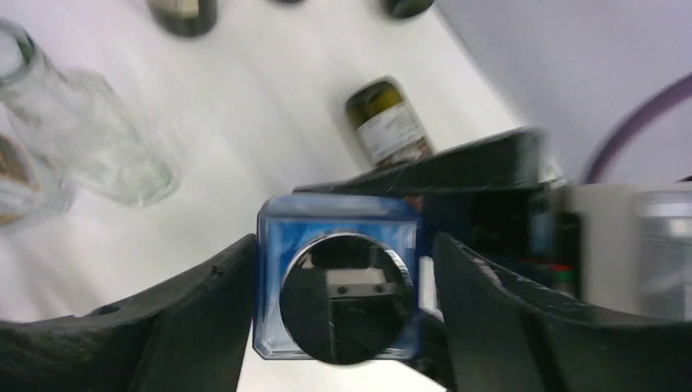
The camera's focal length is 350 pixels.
In image coordinates, the gripper lies on the following side of the wine bottle seen at [383, 118]: left.
In image terms, the vertical direction the wine bottle seen at [383, 118] must move to reach the blue square bottle seen at [337, 240] is down.
The depth of the blue square bottle seen at [337, 240] relative to the wine bottle seen at [383, 118], from the camera's perspective: closer.
